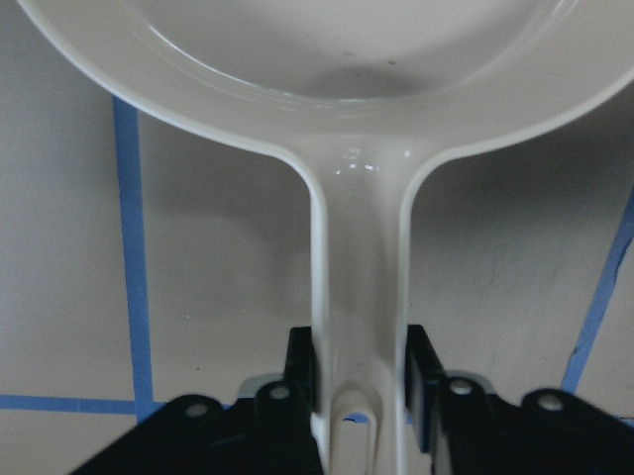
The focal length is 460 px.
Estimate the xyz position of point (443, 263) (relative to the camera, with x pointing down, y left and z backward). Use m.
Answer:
(0.014, -0.059, -0.230)

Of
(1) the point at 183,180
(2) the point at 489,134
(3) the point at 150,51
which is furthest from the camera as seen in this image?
(1) the point at 183,180

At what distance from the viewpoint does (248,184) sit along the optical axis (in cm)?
21.0

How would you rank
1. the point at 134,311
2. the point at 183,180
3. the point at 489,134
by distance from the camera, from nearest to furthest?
the point at 489,134
the point at 183,180
the point at 134,311

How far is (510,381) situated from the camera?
0.856ft

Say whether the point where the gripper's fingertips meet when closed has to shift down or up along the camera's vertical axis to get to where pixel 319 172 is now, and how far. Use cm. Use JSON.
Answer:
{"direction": "up", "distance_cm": 6.0}

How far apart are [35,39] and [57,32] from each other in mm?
58

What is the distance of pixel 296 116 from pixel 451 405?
0.409 ft

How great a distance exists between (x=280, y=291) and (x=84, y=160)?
107 mm

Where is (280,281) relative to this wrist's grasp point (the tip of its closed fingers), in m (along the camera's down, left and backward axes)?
(-0.016, 0.033, -0.070)

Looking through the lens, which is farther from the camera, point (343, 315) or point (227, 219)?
point (227, 219)

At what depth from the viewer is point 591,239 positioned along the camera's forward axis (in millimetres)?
230

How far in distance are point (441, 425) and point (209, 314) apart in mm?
160

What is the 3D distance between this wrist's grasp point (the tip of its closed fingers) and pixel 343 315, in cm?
1.2

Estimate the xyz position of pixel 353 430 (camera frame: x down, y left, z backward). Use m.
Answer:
(0.101, -0.015, -0.239)

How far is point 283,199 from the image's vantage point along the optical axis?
0.700 feet

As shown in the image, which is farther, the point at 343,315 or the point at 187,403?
the point at 343,315

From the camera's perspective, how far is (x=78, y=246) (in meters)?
0.217

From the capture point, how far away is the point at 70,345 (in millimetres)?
237

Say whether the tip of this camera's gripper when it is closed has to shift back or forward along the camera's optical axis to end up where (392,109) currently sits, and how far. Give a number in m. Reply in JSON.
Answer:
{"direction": "forward", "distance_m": 0.033}

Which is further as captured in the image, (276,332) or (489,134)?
(276,332)

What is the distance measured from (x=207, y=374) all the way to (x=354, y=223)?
14.0cm

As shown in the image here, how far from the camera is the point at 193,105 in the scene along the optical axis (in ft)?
0.523

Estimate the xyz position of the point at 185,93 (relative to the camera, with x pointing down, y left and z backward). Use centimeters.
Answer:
(-5.2, 5.0, -16.7)

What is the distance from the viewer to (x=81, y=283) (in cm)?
22.4

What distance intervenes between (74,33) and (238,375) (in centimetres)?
17.7

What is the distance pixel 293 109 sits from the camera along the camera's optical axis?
190 mm
